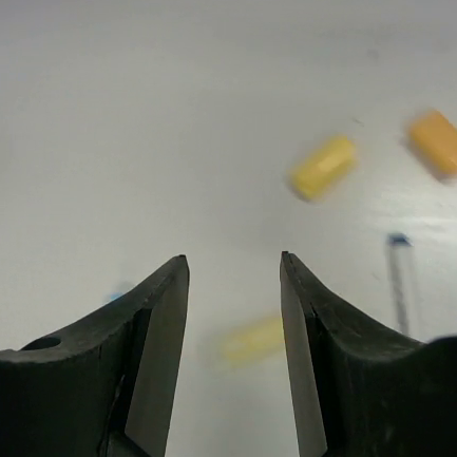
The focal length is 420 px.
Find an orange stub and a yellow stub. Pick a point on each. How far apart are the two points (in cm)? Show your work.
Orange stub: pixel (443, 145), depth: about 25.2 cm
Yellow stub: pixel (322, 166), depth: about 27.4 cm
Gap in the image plane: about 7.1 cm
Depth gap = 27.4 - 25.2 = 2.2 cm
Total distance = sqrt(gap in the image plane^2 + depth gap^2) = sqrt(7.1^2 + 2.2^2) = 7.4 cm
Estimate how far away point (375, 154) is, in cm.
27.9
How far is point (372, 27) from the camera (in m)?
0.30
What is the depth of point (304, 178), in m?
0.28
